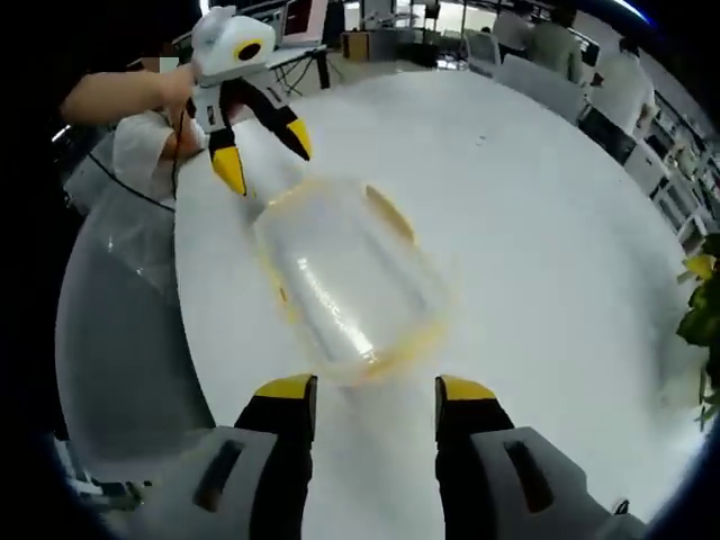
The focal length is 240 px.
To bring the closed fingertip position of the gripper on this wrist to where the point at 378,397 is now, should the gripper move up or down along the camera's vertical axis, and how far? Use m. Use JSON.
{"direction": "down", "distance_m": 0.056}

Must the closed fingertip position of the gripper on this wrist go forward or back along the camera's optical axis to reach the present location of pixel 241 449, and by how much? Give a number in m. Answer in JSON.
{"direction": "back", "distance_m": 0.081}

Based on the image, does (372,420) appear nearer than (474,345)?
Yes

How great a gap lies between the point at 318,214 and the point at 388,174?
0.396 ft

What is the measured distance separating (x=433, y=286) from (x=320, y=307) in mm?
119

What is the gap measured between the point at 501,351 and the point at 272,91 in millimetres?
359

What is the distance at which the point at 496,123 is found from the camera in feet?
1.417

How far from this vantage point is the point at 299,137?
20.8cm

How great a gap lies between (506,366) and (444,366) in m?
0.067

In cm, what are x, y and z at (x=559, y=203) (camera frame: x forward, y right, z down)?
(29.9, 32.9, -12.3)

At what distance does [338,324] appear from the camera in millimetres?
229

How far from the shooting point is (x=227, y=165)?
16.3cm

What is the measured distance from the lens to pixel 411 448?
0.169m

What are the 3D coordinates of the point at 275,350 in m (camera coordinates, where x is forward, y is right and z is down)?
(0.219, -0.094, 0.077)

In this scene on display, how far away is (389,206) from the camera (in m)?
0.298

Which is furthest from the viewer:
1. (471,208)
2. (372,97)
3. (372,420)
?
(372,97)

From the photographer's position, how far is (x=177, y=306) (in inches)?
10.22

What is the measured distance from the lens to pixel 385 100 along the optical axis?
0.487 meters

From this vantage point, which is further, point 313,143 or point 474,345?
point 313,143

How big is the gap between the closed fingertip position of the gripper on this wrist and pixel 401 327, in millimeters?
98

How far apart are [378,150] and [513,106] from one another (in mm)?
581

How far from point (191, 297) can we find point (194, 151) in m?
0.465

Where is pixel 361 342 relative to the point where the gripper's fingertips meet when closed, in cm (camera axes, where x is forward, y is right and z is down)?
(9.2, -1.8, 0.9)

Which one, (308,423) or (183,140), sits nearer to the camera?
(308,423)

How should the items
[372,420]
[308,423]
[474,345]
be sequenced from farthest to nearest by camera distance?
[474,345] → [372,420] → [308,423]

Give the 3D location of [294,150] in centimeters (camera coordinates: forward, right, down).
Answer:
(21.6, -7.8, -13.0)

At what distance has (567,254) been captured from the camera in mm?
251
